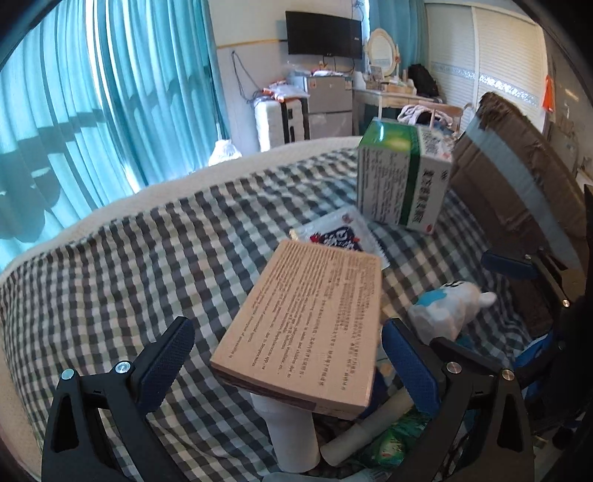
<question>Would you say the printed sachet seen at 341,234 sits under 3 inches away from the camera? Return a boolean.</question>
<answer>False</answer>
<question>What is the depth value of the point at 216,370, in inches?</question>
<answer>About 3.6 inches.</answer>
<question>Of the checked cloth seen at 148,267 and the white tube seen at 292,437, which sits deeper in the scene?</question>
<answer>The checked cloth.</answer>
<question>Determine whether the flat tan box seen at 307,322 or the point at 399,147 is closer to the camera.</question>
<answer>The flat tan box seen at 307,322.</answer>
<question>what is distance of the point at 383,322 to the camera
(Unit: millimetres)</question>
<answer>About 157 millimetres.</answer>
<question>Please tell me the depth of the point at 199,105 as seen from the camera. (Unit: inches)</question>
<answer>About 56.8 inches.</answer>
